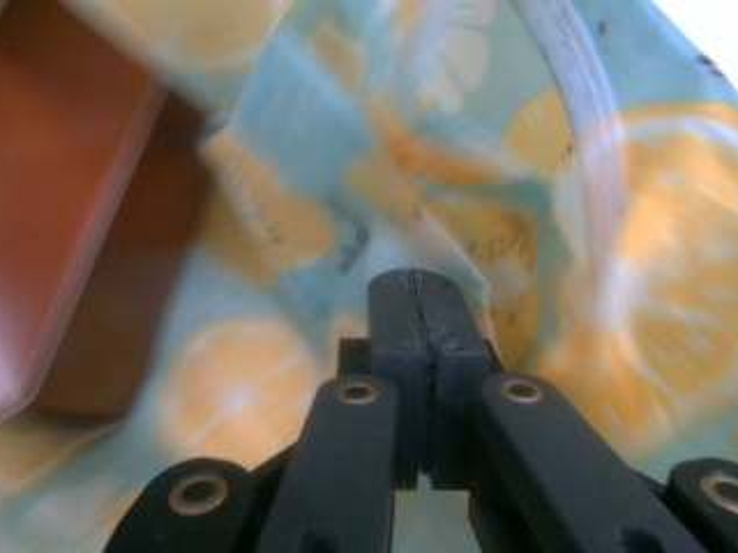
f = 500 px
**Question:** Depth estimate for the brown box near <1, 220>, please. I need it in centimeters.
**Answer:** 11.6 cm.

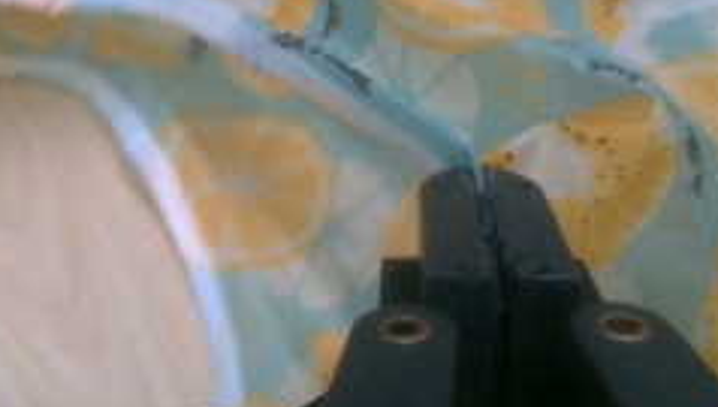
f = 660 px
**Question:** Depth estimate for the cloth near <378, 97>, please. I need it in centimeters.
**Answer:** 15.9 cm.

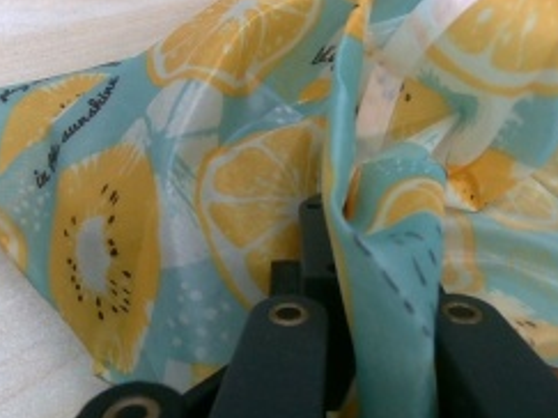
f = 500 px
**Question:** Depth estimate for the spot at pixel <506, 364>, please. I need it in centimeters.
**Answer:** 6.0 cm.

